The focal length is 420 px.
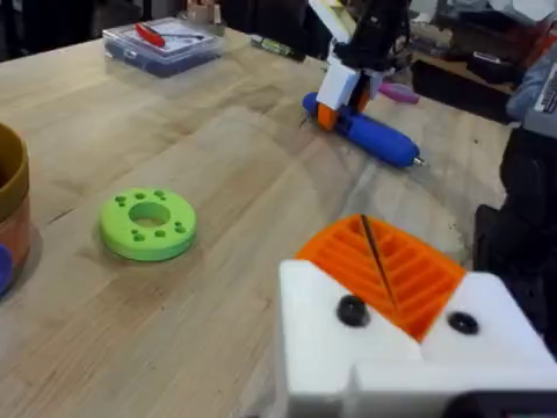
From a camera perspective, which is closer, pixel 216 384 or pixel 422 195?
pixel 216 384

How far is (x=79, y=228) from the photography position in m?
0.378

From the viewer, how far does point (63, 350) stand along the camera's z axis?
0.282m

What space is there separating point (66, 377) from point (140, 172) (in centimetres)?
25.4

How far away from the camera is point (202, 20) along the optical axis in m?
0.929

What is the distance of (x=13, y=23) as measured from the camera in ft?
8.420

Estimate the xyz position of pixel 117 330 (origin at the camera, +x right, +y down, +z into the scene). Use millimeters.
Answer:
(-118, 89, 305)

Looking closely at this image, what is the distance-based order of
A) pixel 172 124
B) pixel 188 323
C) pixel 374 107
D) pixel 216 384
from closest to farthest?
pixel 216 384, pixel 188 323, pixel 172 124, pixel 374 107

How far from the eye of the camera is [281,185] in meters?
0.517

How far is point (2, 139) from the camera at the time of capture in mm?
306

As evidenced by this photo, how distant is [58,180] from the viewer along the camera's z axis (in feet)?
1.396

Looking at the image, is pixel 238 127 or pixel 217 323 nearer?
pixel 217 323

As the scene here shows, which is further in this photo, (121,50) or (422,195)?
(121,50)

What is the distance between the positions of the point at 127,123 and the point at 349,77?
0.308m

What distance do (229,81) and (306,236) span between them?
1.343 ft

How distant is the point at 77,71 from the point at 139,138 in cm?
21.7

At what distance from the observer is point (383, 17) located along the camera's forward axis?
552mm

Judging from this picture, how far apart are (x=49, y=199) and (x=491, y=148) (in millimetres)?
717

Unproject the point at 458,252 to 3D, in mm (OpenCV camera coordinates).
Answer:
(205, 50, 492)

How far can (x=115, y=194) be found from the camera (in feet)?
1.413

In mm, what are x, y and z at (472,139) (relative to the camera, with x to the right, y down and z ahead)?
(352, -125, 787)

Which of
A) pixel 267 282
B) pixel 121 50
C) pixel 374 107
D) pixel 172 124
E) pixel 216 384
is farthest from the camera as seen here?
pixel 374 107

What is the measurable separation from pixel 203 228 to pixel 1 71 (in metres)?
0.420
